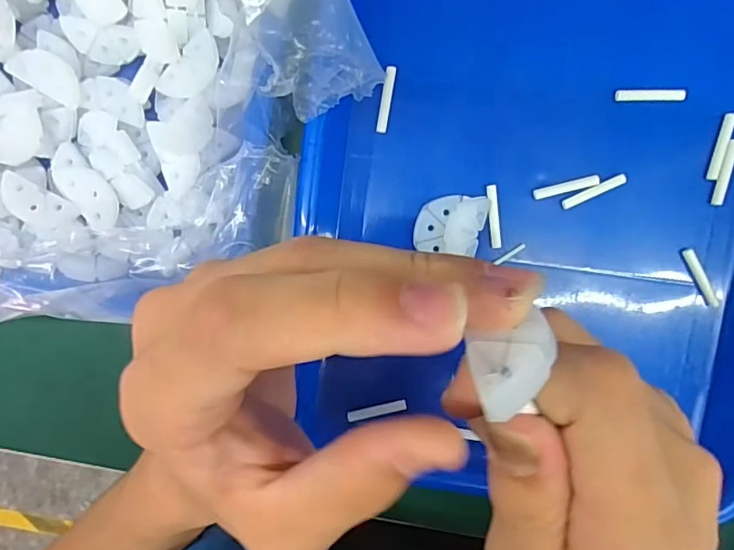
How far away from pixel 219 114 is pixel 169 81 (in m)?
0.03

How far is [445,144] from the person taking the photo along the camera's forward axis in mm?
277

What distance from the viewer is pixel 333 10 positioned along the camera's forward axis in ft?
0.62

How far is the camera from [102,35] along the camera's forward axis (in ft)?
0.85

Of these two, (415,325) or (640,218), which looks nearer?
(415,325)

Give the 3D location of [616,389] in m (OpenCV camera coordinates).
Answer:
(0.054, 0.025, 0.113)

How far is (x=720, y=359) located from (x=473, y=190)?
16.0 cm

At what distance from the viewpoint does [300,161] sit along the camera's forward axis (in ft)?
0.85

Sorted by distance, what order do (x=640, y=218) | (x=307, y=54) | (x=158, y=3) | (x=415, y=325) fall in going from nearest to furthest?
(x=415, y=325) → (x=307, y=54) → (x=158, y=3) → (x=640, y=218)

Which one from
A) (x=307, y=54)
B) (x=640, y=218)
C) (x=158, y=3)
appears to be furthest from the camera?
(x=640, y=218)

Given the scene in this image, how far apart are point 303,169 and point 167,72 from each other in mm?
83

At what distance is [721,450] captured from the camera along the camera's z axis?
271 millimetres

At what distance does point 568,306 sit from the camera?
280 millimetres

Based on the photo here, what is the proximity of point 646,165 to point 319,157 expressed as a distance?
0.17 meters

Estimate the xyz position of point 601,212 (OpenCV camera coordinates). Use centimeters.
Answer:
(12.5, -3.3, 27.6)

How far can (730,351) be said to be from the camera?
272mm

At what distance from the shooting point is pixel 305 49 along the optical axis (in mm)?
189

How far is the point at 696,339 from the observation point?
28.0cm

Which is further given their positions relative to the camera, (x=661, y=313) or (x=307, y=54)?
(x=661, y=313)

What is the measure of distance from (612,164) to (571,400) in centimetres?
19.8

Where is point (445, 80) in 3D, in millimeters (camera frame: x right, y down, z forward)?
(41, -102, 272)

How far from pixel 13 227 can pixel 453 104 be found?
9.56 inches
